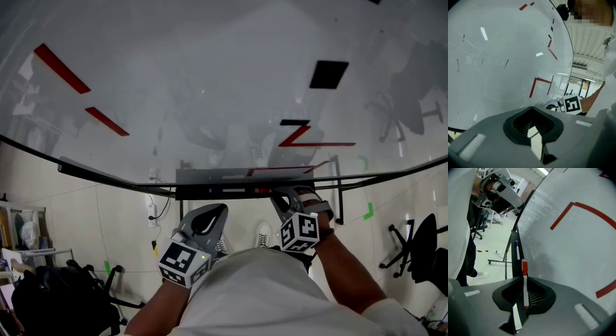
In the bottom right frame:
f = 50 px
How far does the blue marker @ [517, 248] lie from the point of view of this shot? Depth: 0.204 m.
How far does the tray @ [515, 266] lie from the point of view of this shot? Depth: 0.156 m.
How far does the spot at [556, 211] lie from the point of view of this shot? Depth: 0.093 m.
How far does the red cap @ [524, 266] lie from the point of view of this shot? Depth: 0.121 m.
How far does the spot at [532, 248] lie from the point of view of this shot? Depth: 0.153 m.
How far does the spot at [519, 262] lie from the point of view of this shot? Depth: 0.174 m.
